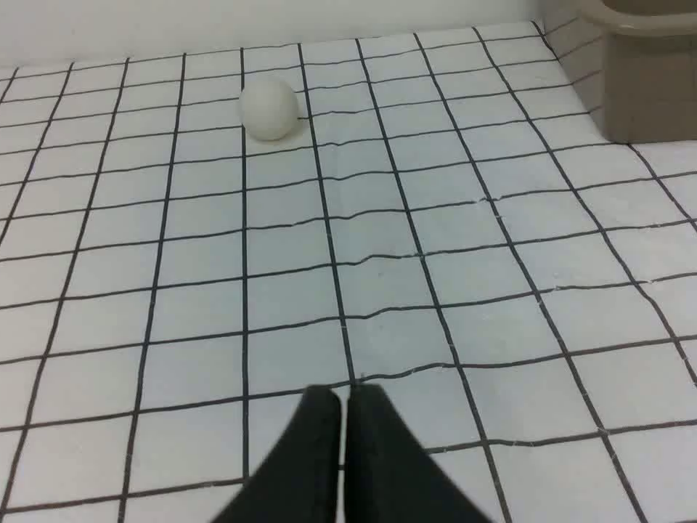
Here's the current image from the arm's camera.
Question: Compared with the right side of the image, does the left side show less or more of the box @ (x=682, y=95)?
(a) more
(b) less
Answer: (b) less

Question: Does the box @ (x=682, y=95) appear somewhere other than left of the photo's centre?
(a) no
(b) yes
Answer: (b) yes

